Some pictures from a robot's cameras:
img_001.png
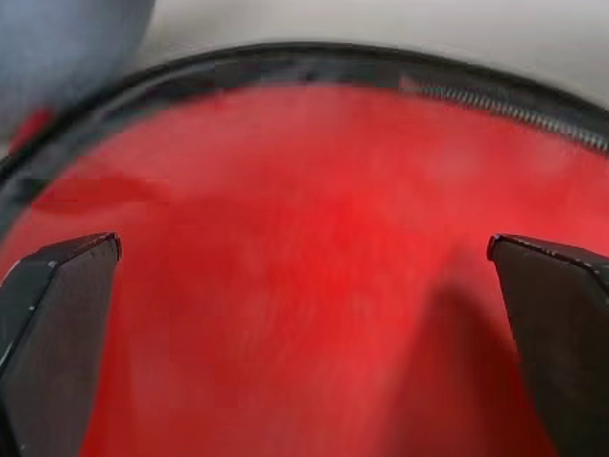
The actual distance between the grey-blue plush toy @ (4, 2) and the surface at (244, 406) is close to 0.118 metres.
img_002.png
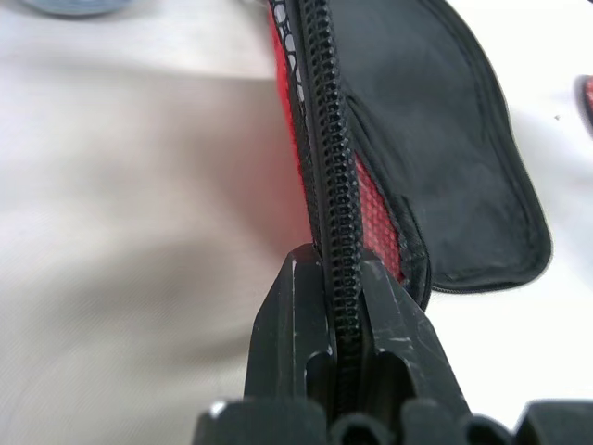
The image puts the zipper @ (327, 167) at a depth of 0.064 metres.
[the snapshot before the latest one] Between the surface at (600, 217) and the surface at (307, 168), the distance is 0.066 metres.
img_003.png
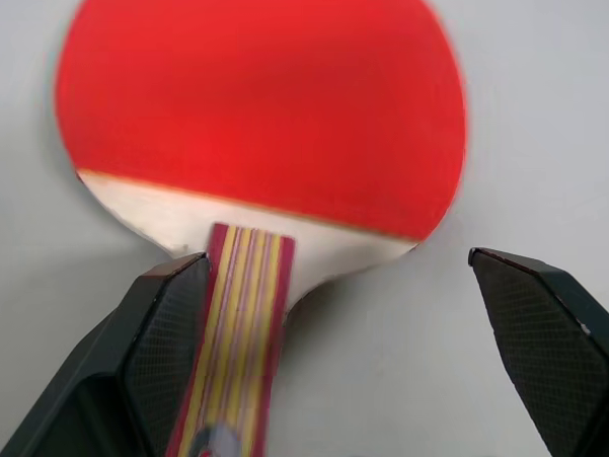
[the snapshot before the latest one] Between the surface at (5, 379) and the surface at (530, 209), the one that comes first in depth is the surface at (5, 379).
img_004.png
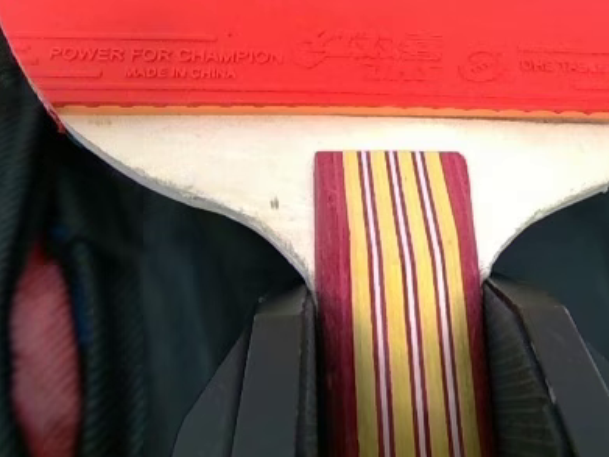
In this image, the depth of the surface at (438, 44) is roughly 0.103 metres.
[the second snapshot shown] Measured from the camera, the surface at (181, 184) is 0.168 metres away.
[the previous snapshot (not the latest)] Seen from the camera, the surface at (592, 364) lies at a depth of 0.063 metres.
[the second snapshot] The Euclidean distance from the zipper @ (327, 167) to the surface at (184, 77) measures 0.166 metres.
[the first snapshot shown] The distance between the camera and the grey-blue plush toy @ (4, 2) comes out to 0.138 metres.
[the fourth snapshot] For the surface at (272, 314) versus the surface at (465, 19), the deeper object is the surface at (465, 19).
